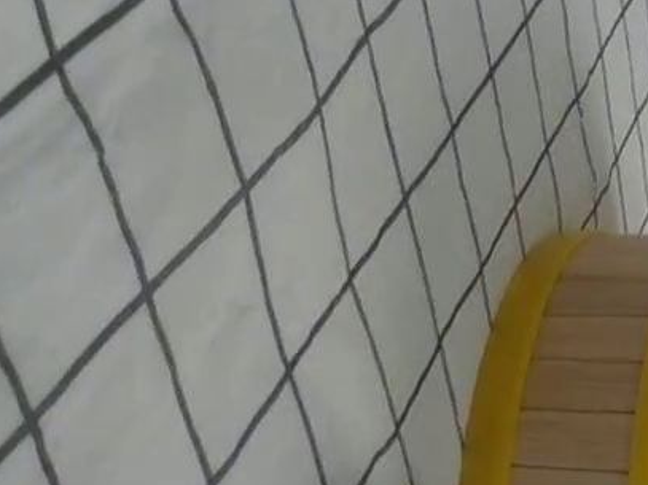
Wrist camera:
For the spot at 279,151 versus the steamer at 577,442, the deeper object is the steamer at 577,442.
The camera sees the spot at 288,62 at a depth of 33.6 cm.
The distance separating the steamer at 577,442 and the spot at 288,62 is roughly 15.6 cm.
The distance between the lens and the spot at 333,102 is 35.7 cm.
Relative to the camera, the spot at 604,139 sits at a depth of 60.0 cm.
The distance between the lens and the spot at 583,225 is 56.5 cm.
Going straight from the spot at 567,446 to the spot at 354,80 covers 13.2 cm.
